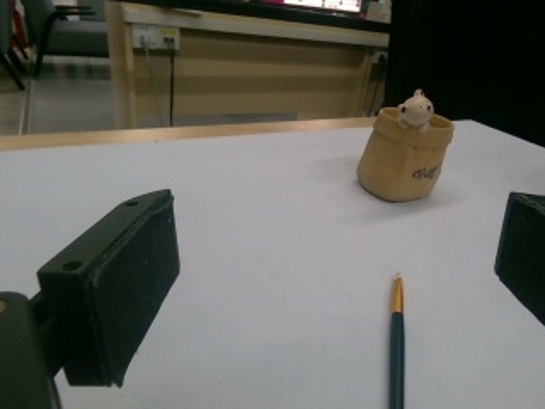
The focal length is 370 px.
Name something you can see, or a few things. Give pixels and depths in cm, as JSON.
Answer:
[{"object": "pouch", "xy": [404, 155], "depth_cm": 33.5}]

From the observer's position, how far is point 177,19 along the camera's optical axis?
1465mm

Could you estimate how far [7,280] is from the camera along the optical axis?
221 mm

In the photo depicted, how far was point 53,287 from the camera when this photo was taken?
66mm

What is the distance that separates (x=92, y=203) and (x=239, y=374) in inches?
7.58

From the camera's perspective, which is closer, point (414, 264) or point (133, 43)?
point (414, 264)

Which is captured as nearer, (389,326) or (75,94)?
(389,326)

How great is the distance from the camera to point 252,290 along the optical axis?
23.2 centimetres

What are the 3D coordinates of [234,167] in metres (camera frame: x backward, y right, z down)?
(-0.391, -0.039, -0.038)

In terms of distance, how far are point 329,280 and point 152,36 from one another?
58.61 inches

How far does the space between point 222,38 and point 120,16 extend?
391mm

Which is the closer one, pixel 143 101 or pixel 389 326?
pixel 389 326

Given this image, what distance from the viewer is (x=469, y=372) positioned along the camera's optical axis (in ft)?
0.629

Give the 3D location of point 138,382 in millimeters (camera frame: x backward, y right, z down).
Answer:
(-173, -61, 81)

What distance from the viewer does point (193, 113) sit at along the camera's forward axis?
1684mm

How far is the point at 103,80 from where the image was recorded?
11.140 ft

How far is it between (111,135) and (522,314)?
472mm

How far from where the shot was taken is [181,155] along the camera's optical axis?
40.2cm
